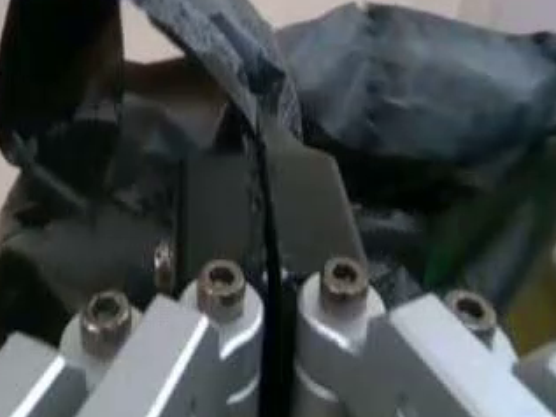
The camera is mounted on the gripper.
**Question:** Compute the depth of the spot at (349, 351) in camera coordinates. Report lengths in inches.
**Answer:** Approximately 3.5 in.

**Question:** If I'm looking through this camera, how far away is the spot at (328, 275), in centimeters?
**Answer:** Approximately 9.4 cm.

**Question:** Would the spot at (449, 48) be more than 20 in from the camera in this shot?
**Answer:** No.

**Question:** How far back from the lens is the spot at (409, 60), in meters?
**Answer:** Approximately 0.278 m.

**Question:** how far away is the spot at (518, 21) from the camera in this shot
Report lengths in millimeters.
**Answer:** Approximately 1046 mm.

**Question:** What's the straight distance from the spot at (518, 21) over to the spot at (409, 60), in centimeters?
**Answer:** Approximately 86.8 cm.

